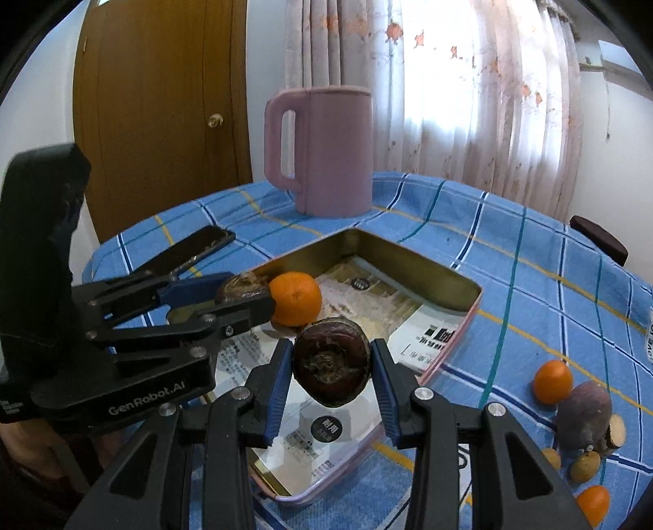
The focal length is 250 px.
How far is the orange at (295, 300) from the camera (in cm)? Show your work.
Actual span ≈ 4.4 cm
Edge pixels: (293, 271), (298, 326)
Span in pixels = sqrt((298 - 293)^2 + (326 - 271)^2) = 55 px
Distance = focal length * actual span / span in pixels = 250 * 4.4 / 55 = 20.0 cm
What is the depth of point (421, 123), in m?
0.92
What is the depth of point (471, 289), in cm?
17.7
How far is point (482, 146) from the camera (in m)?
1.00
